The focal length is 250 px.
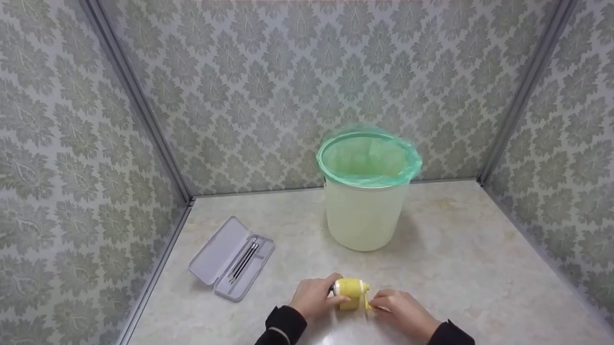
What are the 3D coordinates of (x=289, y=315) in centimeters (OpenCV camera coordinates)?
(-4.6, 29.5, 52.2)

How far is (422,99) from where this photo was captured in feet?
2.680

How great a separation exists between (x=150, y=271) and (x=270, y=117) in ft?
2.024

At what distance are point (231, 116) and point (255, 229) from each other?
38.3 centimetres

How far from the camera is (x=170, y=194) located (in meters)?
0.940

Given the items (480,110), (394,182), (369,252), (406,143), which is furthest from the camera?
(480,110)

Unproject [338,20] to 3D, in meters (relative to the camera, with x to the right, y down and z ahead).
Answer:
(0.069, -0.400, 0.664)

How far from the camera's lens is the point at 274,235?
0.823m

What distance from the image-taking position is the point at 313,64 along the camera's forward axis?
0.734 meters

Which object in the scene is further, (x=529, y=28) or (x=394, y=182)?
(x=529, y=28)

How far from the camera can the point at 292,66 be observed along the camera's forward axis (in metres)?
0.734

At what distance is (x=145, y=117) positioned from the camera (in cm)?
79.7

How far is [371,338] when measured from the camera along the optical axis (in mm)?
576

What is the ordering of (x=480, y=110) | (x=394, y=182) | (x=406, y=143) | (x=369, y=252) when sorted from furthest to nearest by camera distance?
(x=480, y=110)
(x=369, y=252)
(x=406, y=143)
(x=394, y=182)

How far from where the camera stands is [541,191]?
78.1cm

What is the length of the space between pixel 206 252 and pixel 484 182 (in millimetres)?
1045

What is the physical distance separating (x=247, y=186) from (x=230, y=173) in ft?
0.280

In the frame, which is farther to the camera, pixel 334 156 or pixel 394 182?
pixel 334 156

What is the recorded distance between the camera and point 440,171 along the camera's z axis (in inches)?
39.89

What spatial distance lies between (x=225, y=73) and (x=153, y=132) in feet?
1.056

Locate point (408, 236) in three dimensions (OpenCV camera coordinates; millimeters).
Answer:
(305, 203, 800)

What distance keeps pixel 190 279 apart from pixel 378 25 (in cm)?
87.2

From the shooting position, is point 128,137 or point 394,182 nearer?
point 394,182
